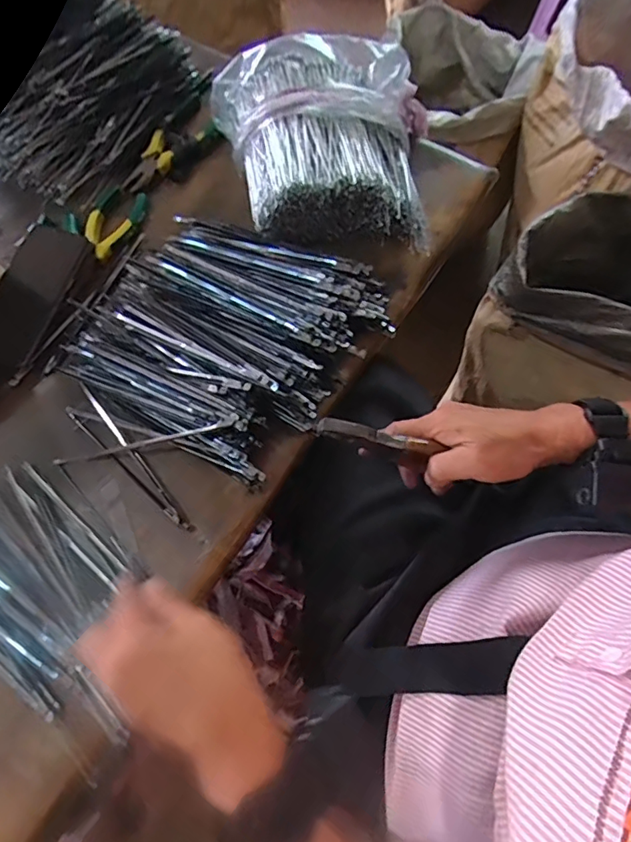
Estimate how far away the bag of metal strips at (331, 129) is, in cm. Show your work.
Edge pixels: (313, 33), (313, 248)
Physical span ≈ 22.6 cm
Apparent span = 248 - 33 = 215 px
Focal length ≈ 510 px
Distance = focal length * physical span / apparent span = 510 * 22.6 / 215 = 53.6 cm
